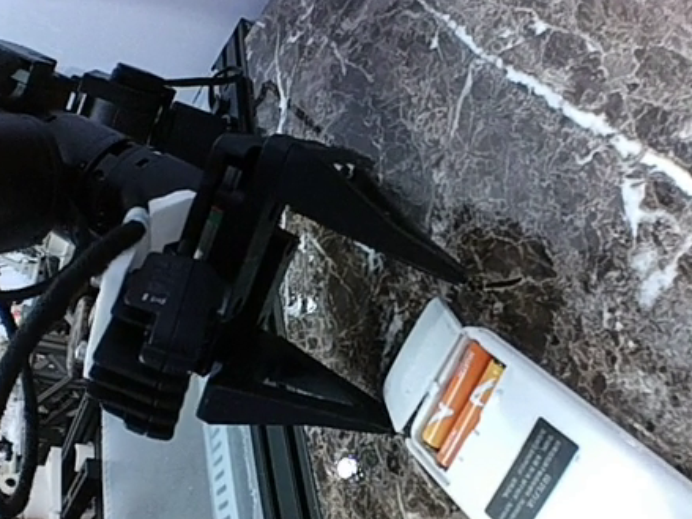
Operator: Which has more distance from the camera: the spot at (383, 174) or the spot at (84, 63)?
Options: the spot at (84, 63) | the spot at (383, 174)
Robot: the spot at (84, 63)
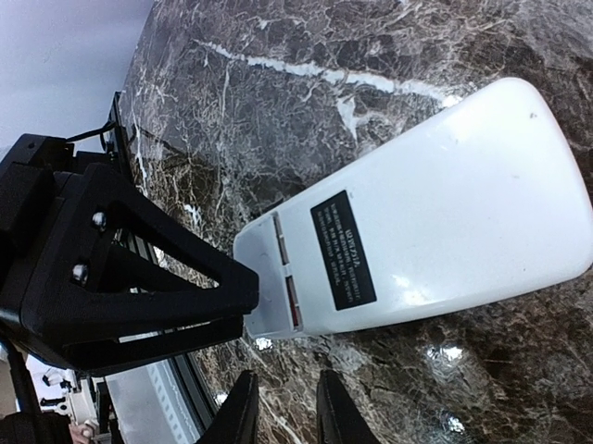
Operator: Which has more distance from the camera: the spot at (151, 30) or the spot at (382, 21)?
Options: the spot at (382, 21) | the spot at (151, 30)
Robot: the spot at (151, 30)
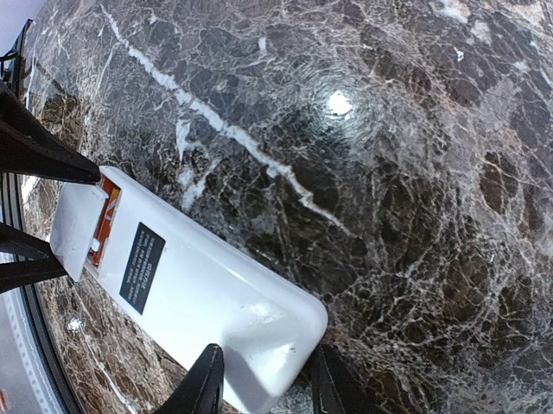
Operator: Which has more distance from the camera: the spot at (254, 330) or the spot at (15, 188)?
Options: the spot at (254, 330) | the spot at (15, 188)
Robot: the spot at (15, 188)
